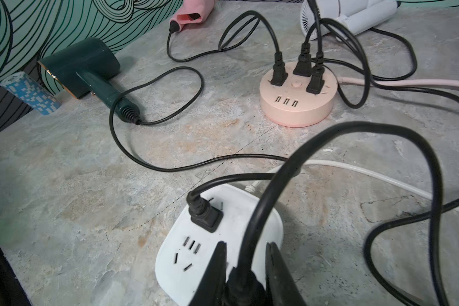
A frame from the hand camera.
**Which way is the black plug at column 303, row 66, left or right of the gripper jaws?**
Going by the photo, right.

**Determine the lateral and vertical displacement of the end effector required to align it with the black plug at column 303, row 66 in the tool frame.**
It's 8.3 centimeters right and 7.8 centimeters up in the gripper's frame.

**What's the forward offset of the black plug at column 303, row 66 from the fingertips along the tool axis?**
Approximately 21.5 centimeters.

